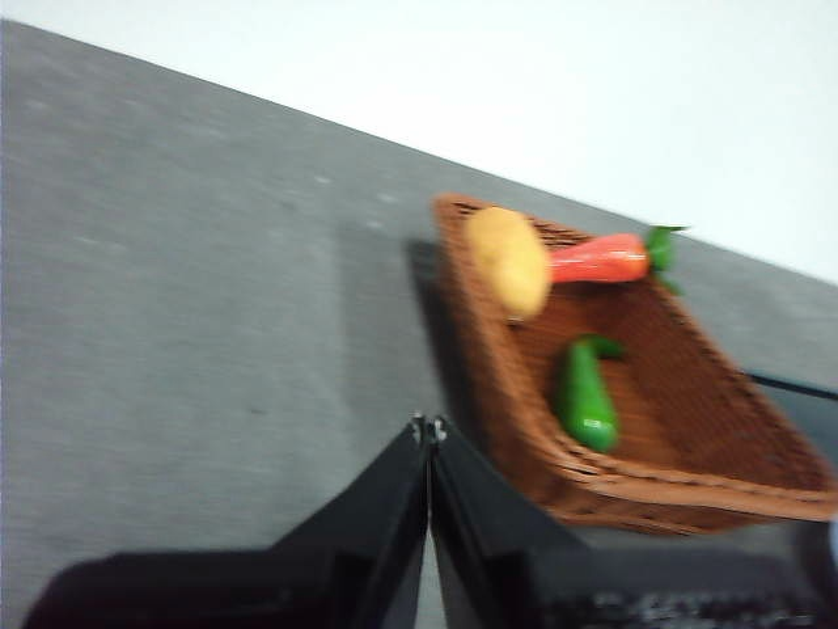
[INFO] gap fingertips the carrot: 369 mm
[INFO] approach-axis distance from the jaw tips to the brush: No brush in this image
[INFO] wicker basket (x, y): (733,446)
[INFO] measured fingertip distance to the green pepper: 227 mm
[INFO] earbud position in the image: No earbud in this image
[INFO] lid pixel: Not visible
